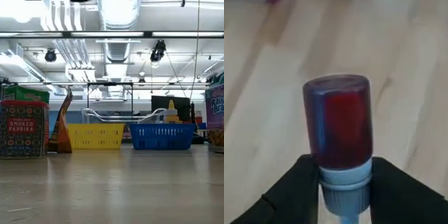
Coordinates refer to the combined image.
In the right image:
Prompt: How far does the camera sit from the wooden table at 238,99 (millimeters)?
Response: I'd say 321 mm.

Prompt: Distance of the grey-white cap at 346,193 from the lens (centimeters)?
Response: Around 9.7 cm.

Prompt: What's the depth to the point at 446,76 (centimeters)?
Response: 37.7 cm or so.

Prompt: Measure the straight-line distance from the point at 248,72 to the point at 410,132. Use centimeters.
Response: Approximately 17.8 cm.

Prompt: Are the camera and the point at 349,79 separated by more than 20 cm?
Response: No

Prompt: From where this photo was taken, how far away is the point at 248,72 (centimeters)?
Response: It's about 32.9 cm away.

